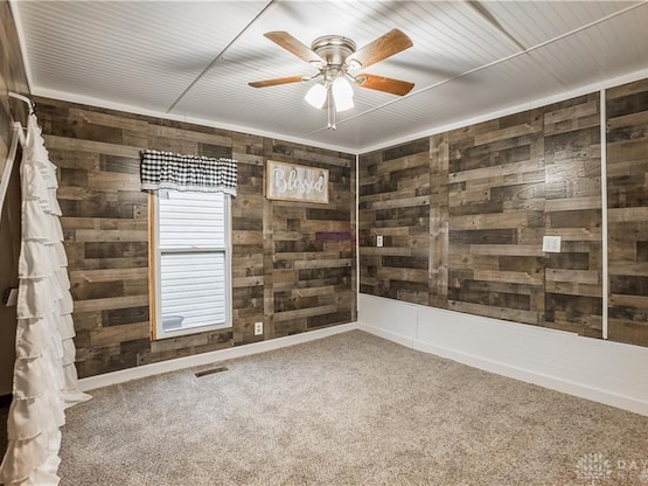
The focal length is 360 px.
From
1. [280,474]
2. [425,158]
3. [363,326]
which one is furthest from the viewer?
[363,326]

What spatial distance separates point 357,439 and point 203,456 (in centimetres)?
96

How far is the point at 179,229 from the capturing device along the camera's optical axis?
3640 mm

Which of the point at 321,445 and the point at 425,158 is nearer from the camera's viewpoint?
the point at 321,445

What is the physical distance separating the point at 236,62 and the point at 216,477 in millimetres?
2601

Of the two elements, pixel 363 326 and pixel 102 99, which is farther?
pixel 363 326

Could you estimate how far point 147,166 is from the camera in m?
3.39

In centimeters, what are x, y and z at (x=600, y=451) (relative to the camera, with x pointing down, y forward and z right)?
(128, 212, 170)

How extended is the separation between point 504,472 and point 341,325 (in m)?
2.97

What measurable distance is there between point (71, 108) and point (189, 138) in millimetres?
965

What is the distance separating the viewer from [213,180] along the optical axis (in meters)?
3.74

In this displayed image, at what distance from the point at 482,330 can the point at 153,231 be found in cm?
337

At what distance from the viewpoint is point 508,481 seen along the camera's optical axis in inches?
74.5

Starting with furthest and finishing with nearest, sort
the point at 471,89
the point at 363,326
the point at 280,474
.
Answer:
the point at 363,326, the point at 471,89, the point at 280,474

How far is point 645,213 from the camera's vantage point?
2494mm

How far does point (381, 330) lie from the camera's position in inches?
182

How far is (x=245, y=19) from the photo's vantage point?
6.58ft

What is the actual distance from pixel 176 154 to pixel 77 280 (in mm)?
1428

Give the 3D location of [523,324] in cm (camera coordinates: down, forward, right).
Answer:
(75, 321, 184)

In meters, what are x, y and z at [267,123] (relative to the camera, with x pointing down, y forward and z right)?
(-1.29, 3.86, -0.60)

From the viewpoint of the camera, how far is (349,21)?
2007 mm

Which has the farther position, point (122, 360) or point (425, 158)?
point (425, 158)

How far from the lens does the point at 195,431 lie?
2.46m
